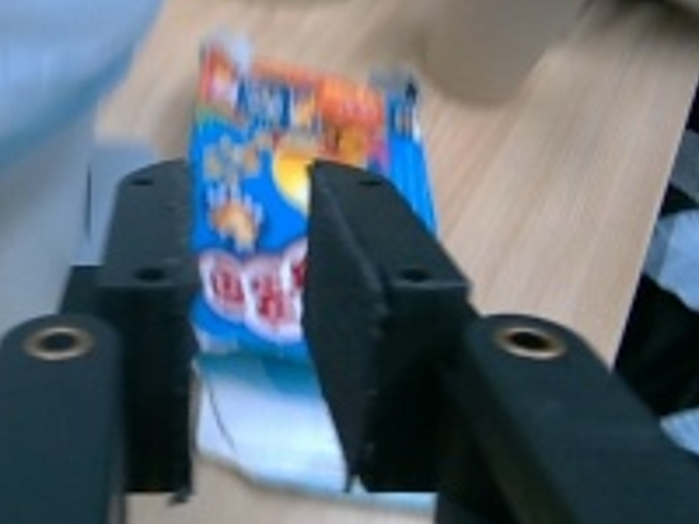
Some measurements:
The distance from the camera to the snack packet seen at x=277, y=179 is 31.4 centimeters.
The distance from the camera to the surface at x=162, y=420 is 8.7 centimeters.
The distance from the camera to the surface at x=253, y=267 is 28.3 centimeters.
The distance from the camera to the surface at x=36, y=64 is 13.0 centimeters.
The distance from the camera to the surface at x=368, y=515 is 26.9 centimeters.
